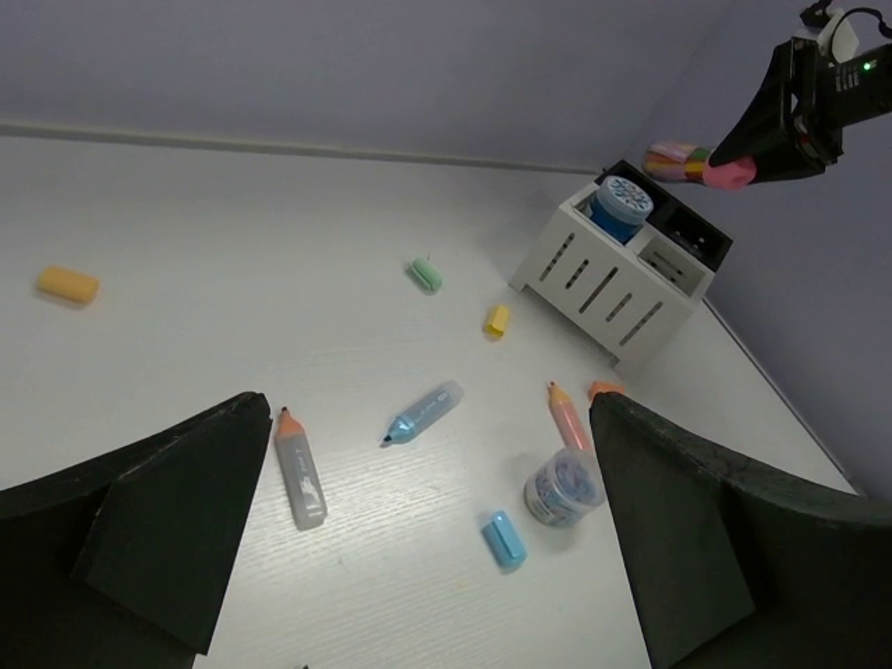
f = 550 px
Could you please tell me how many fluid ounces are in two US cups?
Two US cups contain 16 US fluid ounces.
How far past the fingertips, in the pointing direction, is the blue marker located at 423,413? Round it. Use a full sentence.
To be level with the blue marker located at 423,413, the gripper must still advance 19 cm.
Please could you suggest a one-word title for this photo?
Tidying
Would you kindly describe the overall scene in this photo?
Several markers and loose caps are scattered over a white surface, along with a clear round container. Near the back is a white and black organizer with a blue container in it, and a black robotic gripper holds a colorful item above it. Dark gripper fingers frame the bottom of the view, and plain pale walls stand behind.
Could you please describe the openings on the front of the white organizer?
The front has a row of narrow, slanted-looking slots cut into it.
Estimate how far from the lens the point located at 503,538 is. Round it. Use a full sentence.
The z-distance from the camera to the point located at 503,538 is 46 cm.
